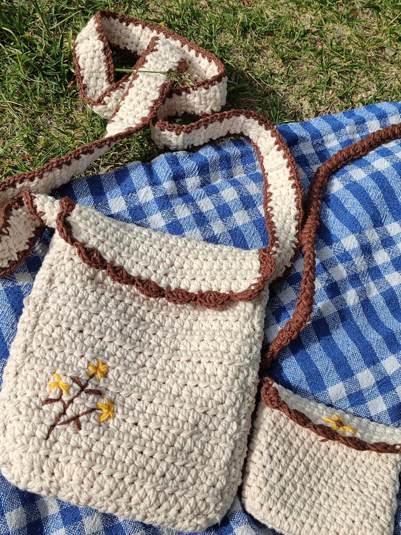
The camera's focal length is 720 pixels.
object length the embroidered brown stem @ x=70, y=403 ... 0.055 m
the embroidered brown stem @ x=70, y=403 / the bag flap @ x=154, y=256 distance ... 0.125 m
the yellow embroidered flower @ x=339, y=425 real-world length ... 0.027 m
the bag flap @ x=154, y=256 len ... 0.183 m
